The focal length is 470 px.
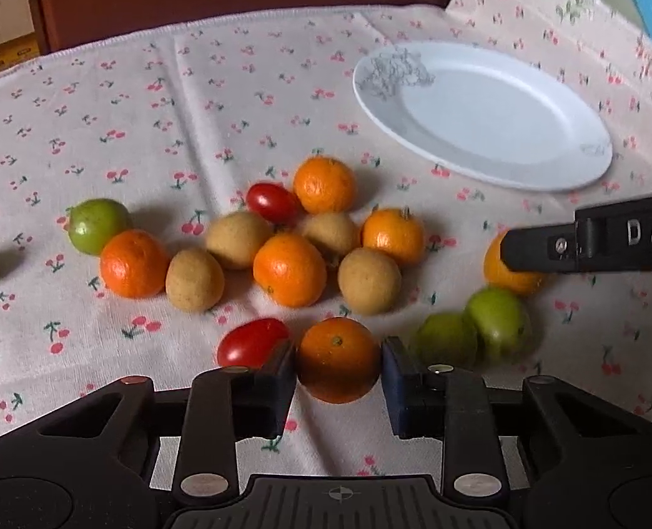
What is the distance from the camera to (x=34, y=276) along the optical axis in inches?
8.19

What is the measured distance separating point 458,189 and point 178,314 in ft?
0.578

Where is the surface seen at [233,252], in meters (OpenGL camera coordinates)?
(-0.041, 0.005, -0.207)

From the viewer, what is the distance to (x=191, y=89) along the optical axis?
32.4 cm

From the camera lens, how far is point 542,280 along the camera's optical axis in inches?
9.01

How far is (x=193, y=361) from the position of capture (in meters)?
0.190

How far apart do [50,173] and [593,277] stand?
336 mm

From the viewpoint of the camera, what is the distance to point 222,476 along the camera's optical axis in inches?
2.58

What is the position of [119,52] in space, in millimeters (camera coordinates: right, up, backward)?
(-188, 187, -358)

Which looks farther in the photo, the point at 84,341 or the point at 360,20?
the point at 360,20

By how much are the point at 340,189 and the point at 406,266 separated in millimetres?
53

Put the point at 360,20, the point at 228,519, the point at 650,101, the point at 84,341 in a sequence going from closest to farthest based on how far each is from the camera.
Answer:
the point at 228,519
the point at 84,341
the point at 650,101
the point at 360,20

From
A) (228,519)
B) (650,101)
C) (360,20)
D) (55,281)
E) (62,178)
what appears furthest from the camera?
(360,20)

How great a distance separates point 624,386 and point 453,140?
192 millimetres

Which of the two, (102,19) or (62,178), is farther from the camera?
(102,19)

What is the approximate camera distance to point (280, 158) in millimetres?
279

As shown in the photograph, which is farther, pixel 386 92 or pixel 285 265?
pixel 386 92

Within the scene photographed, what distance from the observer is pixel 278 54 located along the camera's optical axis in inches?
14.42

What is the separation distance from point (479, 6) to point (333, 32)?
0.178m

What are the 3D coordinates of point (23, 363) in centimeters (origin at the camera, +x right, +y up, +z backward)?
(-13.7, -4.7, -17.6)

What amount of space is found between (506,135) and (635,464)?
0.966 ft

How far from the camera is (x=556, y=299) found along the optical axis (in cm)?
22.1

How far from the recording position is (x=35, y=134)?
283 millimetres
